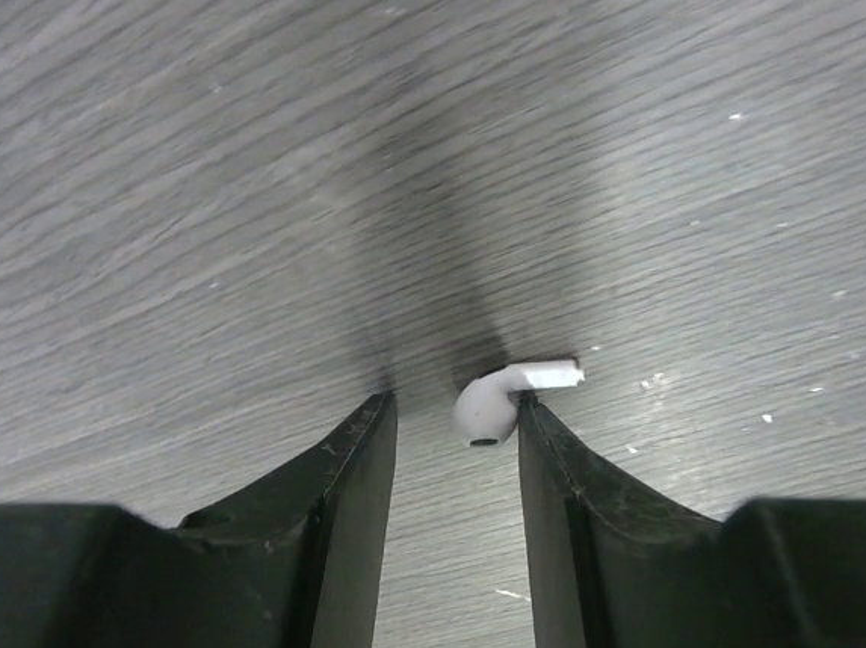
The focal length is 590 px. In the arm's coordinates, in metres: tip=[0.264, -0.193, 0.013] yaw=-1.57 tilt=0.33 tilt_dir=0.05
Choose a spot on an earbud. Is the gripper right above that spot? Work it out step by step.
Earbud: pixel (484, 413)
Spot straight below the gripper: (453, 408)
Gap right in the picture ≈ 0.008 m
Gap up in the picture ≈ -0.001 m
Picture right, in the arm's axes = (cos(yaw), sin(yaw)) = (cos(-1.57), sin(-1.57)) = (0.001, -1.000)
Picture up, in the arm's axes = (-sin(yaw), cos(yaw)) = (1.000, 0.001)
Move = gap right × picture right + gap up × picture up = 0.008 × (0.001, -1.000) + (-0.001) × (1.000, 0.001) = (-0.001, -0.008) m
Goal = tip + move = (0.264, -0.193) + (-0.001, -0.008) = (0.263, -0.201) m
Length of the move = √((-0.001)² + (-0.008)²) = 0.008 m
Lined up (within 0.02 m)? 0.008 < 0.02, so yes
